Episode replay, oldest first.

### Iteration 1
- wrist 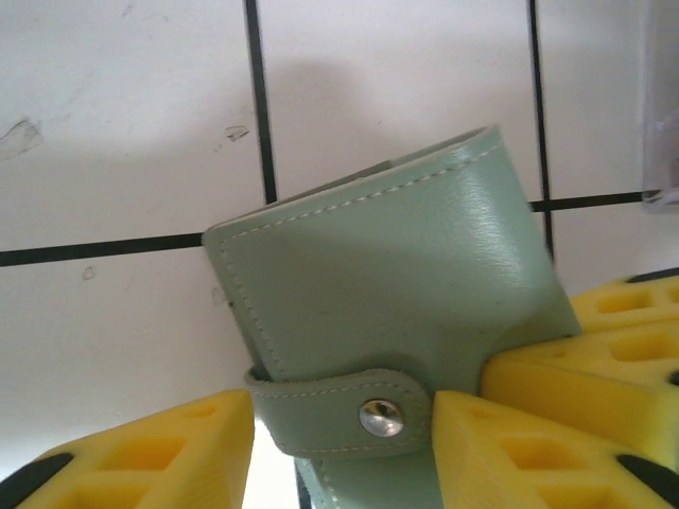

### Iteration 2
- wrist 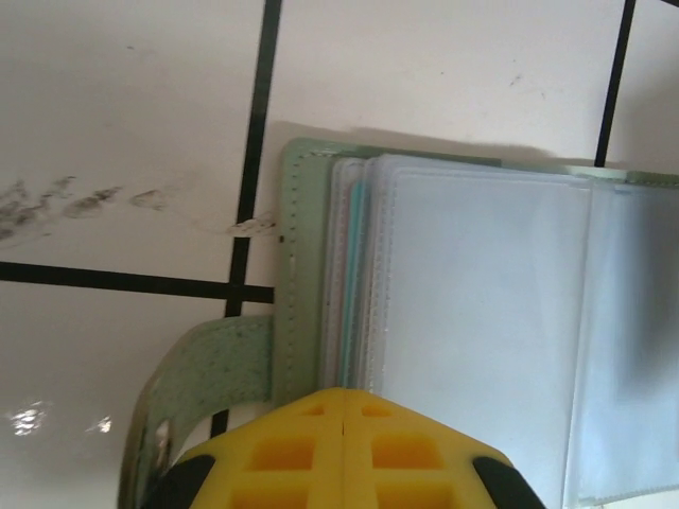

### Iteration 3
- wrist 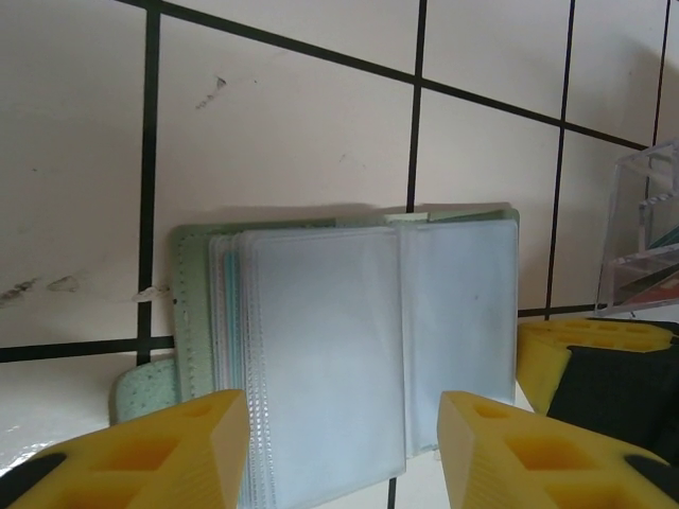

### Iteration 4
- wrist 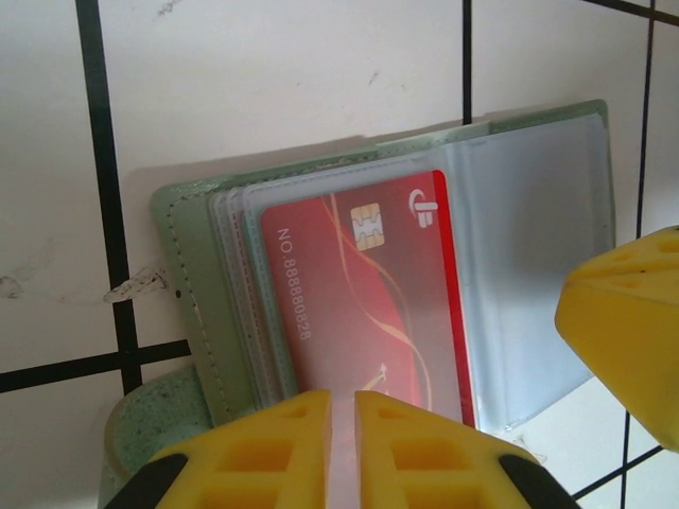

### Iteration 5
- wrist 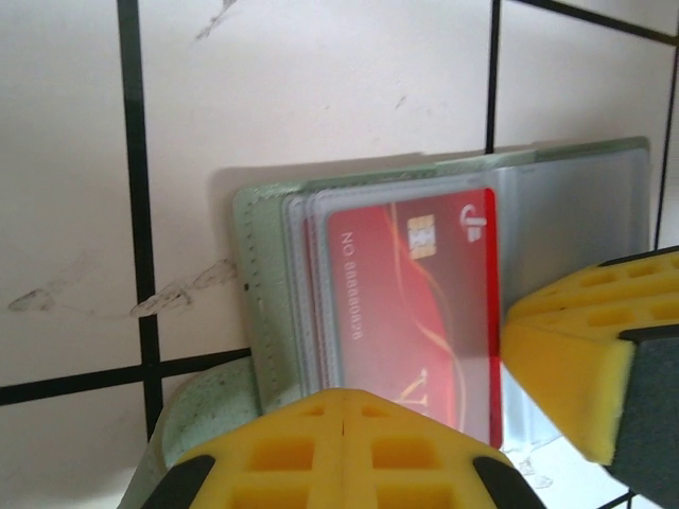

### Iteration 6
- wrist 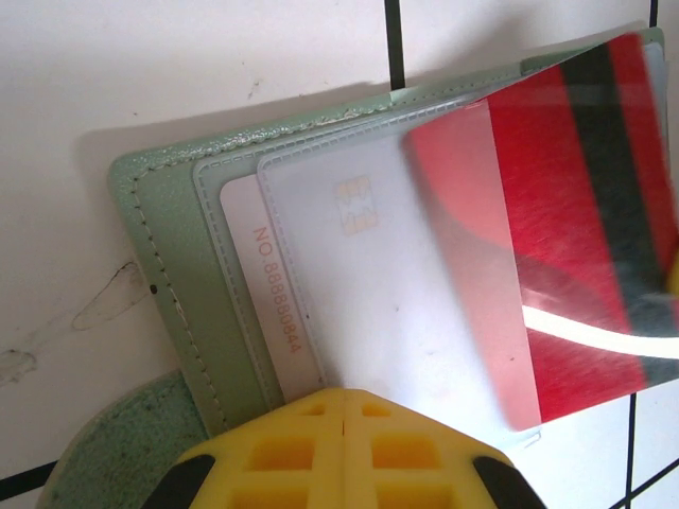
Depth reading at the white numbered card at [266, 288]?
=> 3 inches
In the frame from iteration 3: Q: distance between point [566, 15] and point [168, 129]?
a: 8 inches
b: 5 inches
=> a
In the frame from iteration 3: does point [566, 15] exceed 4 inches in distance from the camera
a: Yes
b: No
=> a
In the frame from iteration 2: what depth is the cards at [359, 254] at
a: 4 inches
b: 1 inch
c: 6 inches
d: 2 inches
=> a
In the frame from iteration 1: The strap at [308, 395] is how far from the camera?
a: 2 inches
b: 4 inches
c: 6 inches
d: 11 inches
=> b
